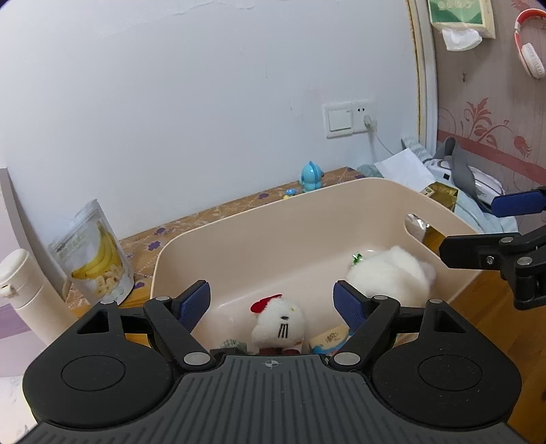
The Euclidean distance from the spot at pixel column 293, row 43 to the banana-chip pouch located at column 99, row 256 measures 0.575 metres.
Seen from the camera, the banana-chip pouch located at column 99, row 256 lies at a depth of 0.323 metres.
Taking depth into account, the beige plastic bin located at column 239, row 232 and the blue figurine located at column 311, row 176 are 0.286 metres apart.
